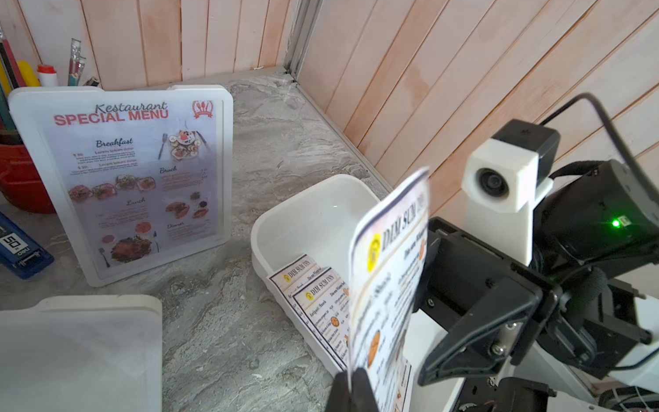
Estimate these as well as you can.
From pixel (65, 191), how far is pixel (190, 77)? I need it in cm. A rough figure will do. 40 centimeters or so.
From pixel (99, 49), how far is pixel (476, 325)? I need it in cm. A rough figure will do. 60 centimeters or so.
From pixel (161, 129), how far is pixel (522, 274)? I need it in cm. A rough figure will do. 33 centimeters or so.
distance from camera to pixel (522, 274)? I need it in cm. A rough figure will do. I'd say 18 centimeters.
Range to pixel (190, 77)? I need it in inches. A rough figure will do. Looks like 24 inches.
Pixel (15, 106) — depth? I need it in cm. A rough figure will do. It's roughly 23 centimeters from the lens.
